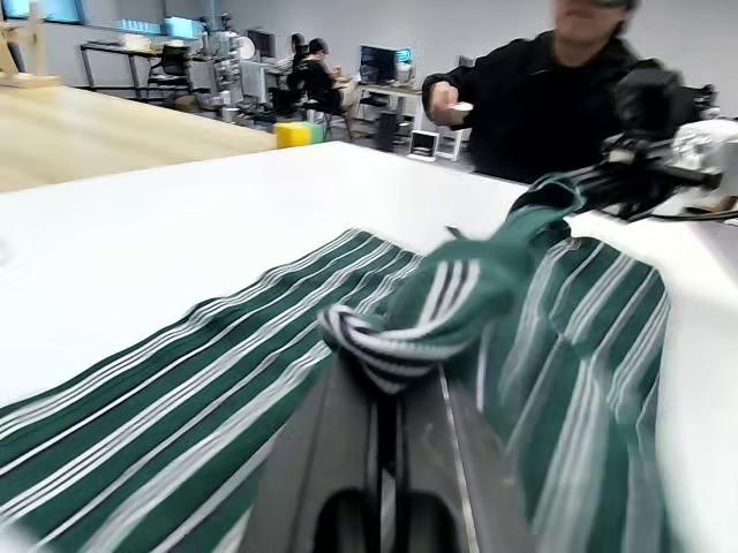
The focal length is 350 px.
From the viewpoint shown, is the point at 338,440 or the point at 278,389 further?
the point at 278,389

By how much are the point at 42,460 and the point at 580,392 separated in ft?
0.810

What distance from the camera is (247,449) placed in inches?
5.83

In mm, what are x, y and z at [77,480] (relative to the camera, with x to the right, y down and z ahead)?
(-111, 66, 127)

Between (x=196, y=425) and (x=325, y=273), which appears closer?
(x=196, y=425)

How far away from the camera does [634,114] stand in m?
0.262

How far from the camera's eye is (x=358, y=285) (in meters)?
0.273

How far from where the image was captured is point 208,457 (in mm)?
143

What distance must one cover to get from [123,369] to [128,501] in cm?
7.4

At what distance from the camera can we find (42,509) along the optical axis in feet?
0.385

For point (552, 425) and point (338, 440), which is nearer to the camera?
point (338, 440)

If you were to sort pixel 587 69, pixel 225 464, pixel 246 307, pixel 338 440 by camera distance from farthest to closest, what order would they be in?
pixel 587 69 > pixel 246 307 > pixel 225 464 > pixel 338 440

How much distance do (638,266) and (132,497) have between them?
42.5 cm

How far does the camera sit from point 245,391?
17.4cm

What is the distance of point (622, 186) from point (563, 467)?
8.75 inches

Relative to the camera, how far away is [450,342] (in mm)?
71

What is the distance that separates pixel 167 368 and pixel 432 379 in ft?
0.535

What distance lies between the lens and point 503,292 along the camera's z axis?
8.0cm

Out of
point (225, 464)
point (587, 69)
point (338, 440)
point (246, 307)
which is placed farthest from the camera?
point (587, 69)

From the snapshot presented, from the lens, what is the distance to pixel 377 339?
70 mm

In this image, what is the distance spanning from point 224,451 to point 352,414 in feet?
0.360

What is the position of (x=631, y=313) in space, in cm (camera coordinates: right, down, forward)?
(20.1, 1.0, 27.8)

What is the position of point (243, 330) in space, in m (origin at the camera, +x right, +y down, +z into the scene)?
(-0.082, 0.018, 0.212)
